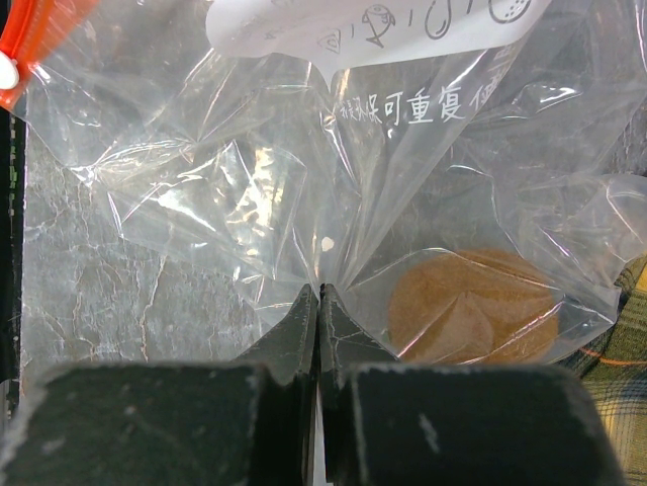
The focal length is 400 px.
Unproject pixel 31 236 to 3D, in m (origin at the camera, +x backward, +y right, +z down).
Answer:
(-0.195, -0.146, -0.004)

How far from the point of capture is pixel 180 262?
196mm

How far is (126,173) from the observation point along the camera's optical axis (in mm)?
187

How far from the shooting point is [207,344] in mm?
205

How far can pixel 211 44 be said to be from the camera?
173 millimetres

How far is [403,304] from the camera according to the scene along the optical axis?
0.176 m

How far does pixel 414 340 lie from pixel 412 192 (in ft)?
0.220

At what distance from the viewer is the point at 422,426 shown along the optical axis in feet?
0.100

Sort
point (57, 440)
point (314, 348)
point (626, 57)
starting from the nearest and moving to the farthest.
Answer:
point (57, 440) → point (314, 348) → point (626, 57)

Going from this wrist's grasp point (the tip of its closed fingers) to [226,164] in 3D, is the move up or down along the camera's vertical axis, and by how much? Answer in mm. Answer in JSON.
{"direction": "up", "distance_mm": 54}

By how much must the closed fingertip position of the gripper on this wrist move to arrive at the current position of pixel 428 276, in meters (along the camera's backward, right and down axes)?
(-0.027, 0.049, -0.002)

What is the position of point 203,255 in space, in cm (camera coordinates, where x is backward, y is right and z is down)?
(-19.4, -5.9, 0.6)

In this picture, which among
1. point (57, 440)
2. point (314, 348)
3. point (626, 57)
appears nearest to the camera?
point (57, 440)

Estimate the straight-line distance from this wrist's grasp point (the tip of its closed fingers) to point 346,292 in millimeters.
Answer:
44

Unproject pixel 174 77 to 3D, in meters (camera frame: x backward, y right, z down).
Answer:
(-0.177, -0.067, -0.075)

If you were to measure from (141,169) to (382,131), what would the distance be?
114mm

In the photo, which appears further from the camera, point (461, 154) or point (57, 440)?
point (461, 154)

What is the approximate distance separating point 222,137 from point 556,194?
0.519 ft

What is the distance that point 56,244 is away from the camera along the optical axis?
195 mm

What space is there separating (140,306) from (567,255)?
214 millimetres

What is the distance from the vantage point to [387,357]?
3.21 inches

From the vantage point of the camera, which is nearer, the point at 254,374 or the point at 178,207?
the point at 254,374

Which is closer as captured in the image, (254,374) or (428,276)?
(254,374)

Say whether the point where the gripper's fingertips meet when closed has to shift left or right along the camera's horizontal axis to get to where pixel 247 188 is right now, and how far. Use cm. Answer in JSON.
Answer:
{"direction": "left", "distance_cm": 3.4}

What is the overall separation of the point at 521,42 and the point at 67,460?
0.202 meters

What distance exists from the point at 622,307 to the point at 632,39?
4.58 inches

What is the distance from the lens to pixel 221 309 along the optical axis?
0.658ft
